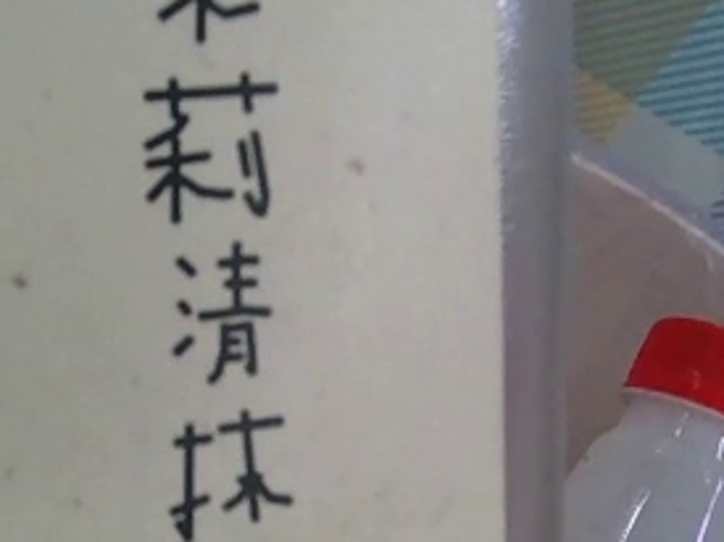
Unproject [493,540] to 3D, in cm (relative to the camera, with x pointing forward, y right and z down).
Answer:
(6.0, 0.7, 1.6)

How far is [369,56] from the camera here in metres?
0.057

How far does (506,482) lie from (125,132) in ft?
0.096

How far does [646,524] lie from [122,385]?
6.86 inches

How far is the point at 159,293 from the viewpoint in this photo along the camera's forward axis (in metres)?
0.053

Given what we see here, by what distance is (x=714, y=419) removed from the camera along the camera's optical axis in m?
0.214

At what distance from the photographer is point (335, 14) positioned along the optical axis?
0.184ft

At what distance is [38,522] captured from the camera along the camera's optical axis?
0.166 ft

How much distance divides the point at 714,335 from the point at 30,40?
0.190m

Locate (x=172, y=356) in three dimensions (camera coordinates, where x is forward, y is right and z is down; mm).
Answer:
(53, -10, 4)

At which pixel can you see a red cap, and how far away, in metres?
(717,377), 0.215 metres

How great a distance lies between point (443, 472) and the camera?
0.195ft

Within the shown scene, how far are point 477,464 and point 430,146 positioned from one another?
0.059 ft

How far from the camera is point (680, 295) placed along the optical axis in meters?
0.279

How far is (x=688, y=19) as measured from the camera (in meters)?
0.733
